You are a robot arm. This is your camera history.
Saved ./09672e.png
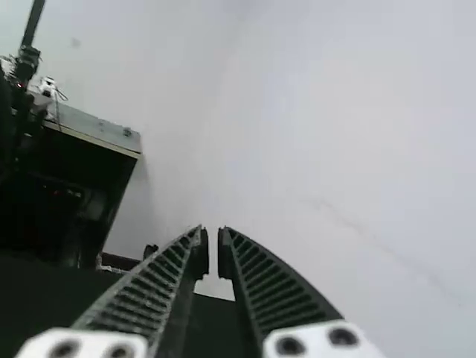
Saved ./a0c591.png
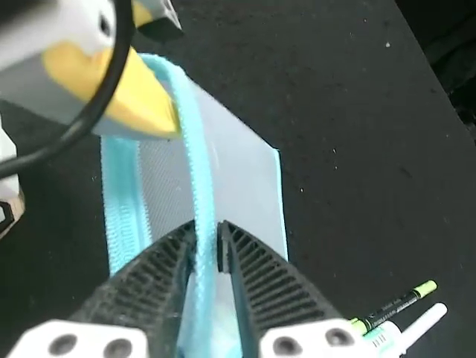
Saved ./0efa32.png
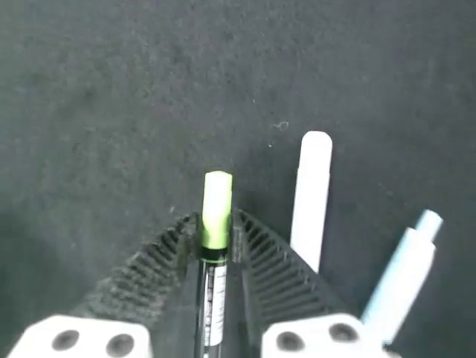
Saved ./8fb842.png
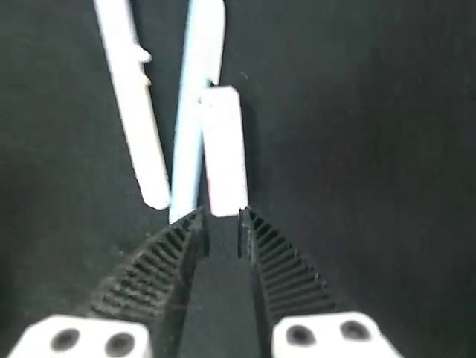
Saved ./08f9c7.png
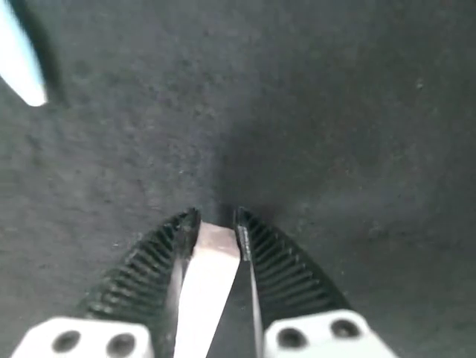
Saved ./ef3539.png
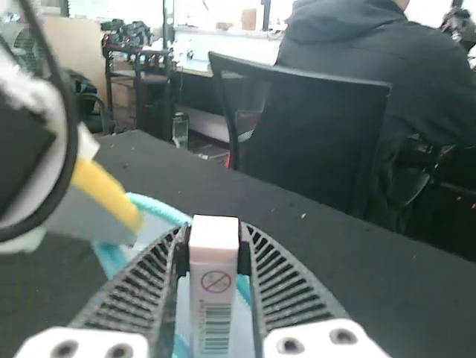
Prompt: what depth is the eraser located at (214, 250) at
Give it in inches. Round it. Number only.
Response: 5

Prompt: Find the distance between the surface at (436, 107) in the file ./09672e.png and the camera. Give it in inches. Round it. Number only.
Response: 22

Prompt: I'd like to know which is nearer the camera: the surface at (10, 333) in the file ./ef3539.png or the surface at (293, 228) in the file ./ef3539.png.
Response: surface at (10, 333) in the file ./ef3539.png

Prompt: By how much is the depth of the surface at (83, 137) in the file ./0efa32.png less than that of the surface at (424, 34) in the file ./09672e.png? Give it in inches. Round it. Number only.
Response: 19

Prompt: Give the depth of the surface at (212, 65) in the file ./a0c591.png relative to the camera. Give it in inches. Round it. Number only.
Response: 12

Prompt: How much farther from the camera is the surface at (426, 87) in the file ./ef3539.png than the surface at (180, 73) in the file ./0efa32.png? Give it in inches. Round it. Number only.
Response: 19

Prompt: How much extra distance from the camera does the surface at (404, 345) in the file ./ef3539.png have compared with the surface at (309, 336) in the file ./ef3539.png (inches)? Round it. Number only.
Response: 8

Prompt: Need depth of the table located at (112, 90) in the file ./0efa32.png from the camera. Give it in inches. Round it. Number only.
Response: 5

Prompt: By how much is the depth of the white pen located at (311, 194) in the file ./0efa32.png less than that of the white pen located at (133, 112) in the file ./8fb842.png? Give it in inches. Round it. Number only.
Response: 1

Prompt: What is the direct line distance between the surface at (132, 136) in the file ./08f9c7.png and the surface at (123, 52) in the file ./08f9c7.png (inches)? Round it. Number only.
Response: 1

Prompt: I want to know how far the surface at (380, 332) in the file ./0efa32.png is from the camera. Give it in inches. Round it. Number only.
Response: 6

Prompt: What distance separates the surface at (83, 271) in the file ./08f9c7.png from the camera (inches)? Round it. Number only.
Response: 6

